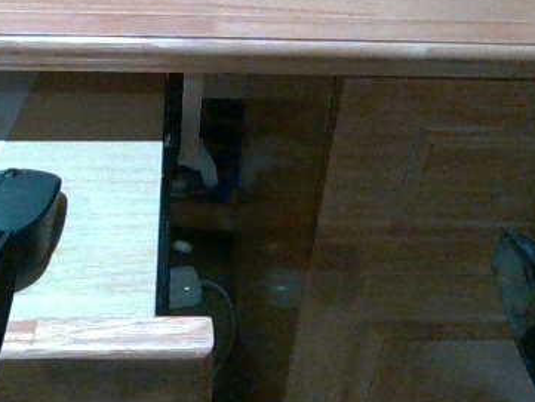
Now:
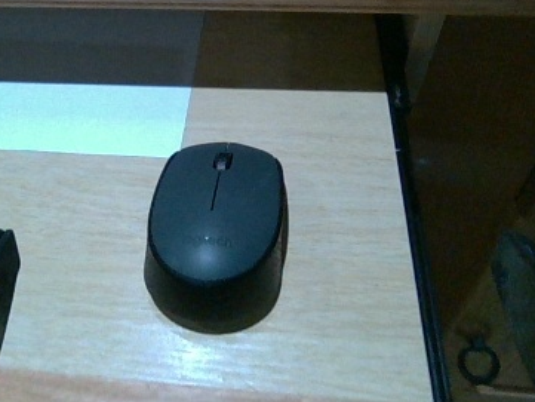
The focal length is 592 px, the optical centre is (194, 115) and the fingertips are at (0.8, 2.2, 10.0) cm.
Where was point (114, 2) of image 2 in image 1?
out of view
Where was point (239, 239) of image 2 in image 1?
[8, 212]
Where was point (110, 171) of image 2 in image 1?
out of view
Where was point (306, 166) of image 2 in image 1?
[86, 189]
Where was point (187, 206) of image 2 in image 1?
out of view
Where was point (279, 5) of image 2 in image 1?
[66, 64]
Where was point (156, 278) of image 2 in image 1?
out of view
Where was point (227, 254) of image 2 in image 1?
out of view
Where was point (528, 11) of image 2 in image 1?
[250, 67]
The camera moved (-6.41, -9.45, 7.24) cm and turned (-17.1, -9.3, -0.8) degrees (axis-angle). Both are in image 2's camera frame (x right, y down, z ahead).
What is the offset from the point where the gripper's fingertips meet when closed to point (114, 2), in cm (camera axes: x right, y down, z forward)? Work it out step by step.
Same point in image 1: out of view, so can't triangulate
Estimated depth ≈ 31.3 cm
Right of the camera = (x - centre x) · depth / focal length = (114 - 194) · 31.3 / 592 = -4.2 cm
Down from the camera = (y - centre y) · depth / focal length = (2 - 115) · 31.3 / 592 = -6.0 cm
From the fingertips = (right, down, depth) - fingertips = (-4.2, -6.0, 31.3) - (0.8, 2.2, 10.0) = (-5.0, -8.2, 21.3) cm
Is that point where the fingertips would close? no
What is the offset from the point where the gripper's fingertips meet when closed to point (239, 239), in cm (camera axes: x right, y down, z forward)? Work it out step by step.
Same point in image 1: (8, 212)
Lens distortion: small
Corrected for the turn = (8, 212) rotated by (17.1, 9.3, 0.8) degrees = (110, 31)
Disparity in y = 31 - 239 = -208 px
Pixels from centre = 31 - 115 = -84 px
Depth = (focal length · move down - pixels from centre · move ahead) / disparity = (592 · (-9.45) - (-84) · 7.24) / (-208) = (-5594.4 - (-608.16)) / (-208) = -4986.24 / (-208) = 24.0 cm
Right of the camera = (x - centre x) · depth / focal length = (239 - 194) · 24.0 / 592 = 1.8 cm
Down from the camera = (y - centre y) · depth / focal length = (239 - 115) · 24.0 / 592 = 5.0 cm
From the fingertips = (right, down, depth) - fingertips = (1.8, 5.0, 24.0) - (0.8, 2.2, 10.0) = (1.0, 2.8, 14.0) cm
Is that point where the fingertips would close? no
